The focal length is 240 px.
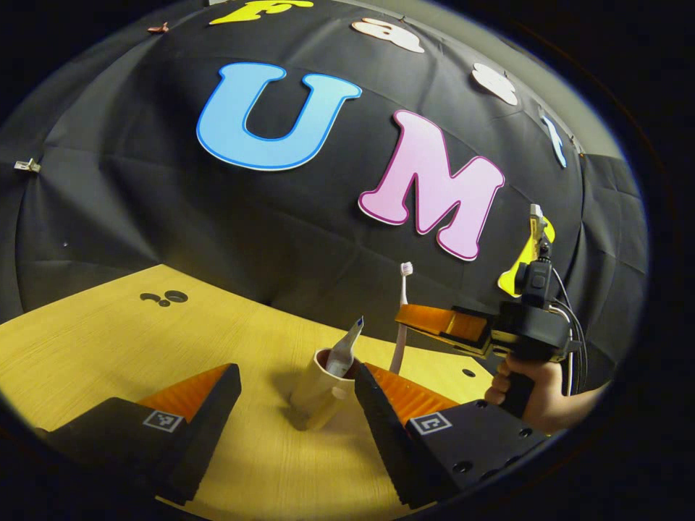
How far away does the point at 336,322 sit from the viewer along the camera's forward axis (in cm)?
57.3

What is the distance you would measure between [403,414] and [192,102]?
2.194ft

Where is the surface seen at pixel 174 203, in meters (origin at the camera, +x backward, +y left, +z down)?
(-0.411, 0.391, -0.157)

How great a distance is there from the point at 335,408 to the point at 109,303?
42.6cm

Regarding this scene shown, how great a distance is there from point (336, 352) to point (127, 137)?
2.382 ft

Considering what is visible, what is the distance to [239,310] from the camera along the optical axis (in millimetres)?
460

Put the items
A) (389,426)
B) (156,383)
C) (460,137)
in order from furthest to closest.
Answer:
1. (460,137)
2. (156,383)
3. (389,426)

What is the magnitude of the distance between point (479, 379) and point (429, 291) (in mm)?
364

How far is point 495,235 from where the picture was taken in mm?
556

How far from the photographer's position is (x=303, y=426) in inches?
8.92

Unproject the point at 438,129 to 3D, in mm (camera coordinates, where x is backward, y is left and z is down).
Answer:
(-458, -245, -359)

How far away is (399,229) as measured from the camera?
20.01 inches

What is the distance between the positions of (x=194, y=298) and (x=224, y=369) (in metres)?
0.40

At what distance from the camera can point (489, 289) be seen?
2.004 feet

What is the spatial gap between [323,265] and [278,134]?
0.34 metres

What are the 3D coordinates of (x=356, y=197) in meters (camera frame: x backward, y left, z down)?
(-0.472, -0.023, -0.148)

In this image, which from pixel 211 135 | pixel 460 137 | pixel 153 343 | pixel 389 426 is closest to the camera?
pixel 389 426

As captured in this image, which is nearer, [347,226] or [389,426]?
[389,426]

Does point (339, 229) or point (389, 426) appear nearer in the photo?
point (389, 426)

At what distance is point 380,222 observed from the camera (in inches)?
19.54

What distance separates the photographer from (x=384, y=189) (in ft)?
1.55

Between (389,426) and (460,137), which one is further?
(460,137)

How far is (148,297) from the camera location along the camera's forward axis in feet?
1.08
